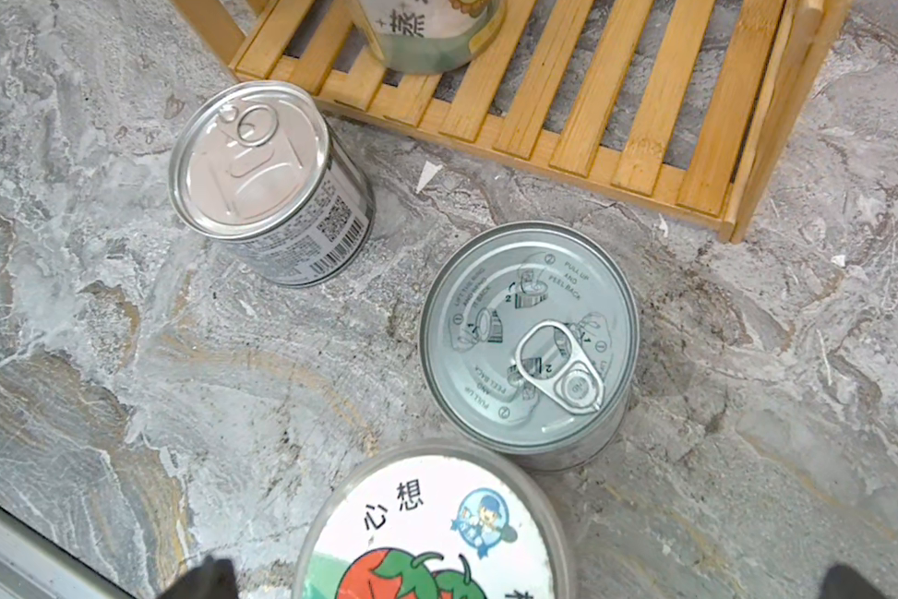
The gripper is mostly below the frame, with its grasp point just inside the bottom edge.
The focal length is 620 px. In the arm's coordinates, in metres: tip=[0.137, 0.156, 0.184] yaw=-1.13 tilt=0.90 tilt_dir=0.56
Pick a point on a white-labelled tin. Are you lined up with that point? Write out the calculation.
White-labelled tin: pixel (268, 180)
Where the gripper would land if lowered vertically: (576, 572)
Error right in the picture ≈ -0.134 m
Error up in the picture ≈ 0.144 m
Picture right, in the arm's axes = (cos(yaw), sin(yaw)) = (cos(-1.13), sin(-1.13)) = (0.427, -0.904)
Picture up, in the arm's axes = (-sin(yaw), cos(yaw)) = (0.904, 0.427)
Move = error right × picture right + error up × picture up = -0.134 × (0.427, -0.904) + 0.144 × (0.904, 0.427) = (0.073, 0.183) m
Goal = tip + move = (0.137, 0.156) + (0.073, 0.183) = (0.210, 0.339) m
Length of the move = √(0.073² + 0.183²) = 0.197 m
Lined up (within 0.02 m)? 0.197 ≥ 0.02, so no
